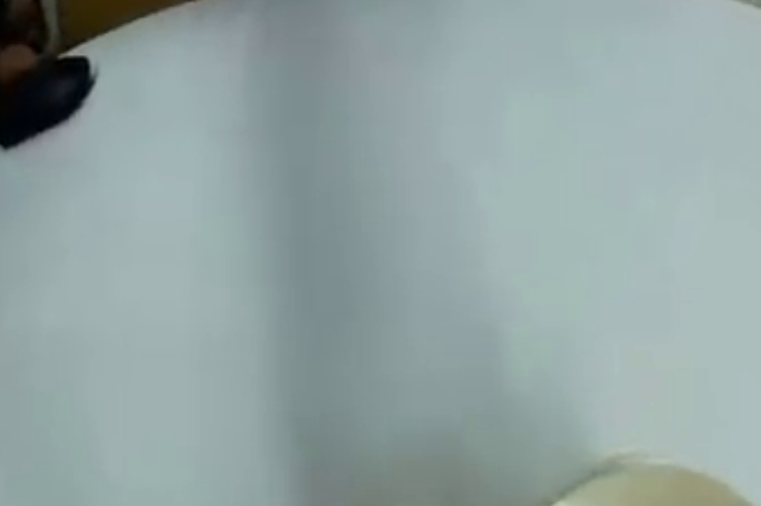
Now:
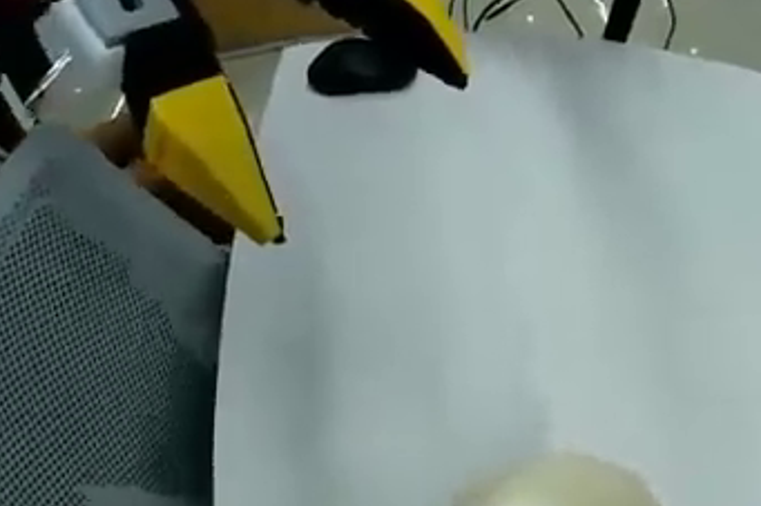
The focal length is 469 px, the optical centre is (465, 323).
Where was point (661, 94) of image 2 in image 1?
[436, 20]
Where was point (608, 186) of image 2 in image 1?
[266, 201]
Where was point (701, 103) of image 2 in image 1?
[512, 23]
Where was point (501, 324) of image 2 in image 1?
[79, 470]
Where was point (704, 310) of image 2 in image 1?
[403, 429]
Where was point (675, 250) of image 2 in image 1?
[363, 308]
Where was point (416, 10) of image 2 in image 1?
moved
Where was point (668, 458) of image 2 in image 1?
out of view
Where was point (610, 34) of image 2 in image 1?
out of view
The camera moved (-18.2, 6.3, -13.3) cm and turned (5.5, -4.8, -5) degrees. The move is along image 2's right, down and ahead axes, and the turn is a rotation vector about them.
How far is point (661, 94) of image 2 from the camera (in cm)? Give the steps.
In image 1: (436, 20)
Lens distortion: too large to triangulate
Depth by eye ~ 41.0 cm
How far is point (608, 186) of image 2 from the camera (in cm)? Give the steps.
In image 1: (266, 201)
Lens distortion: too large to triangulate
Depth by eye ~ 34.3 cm
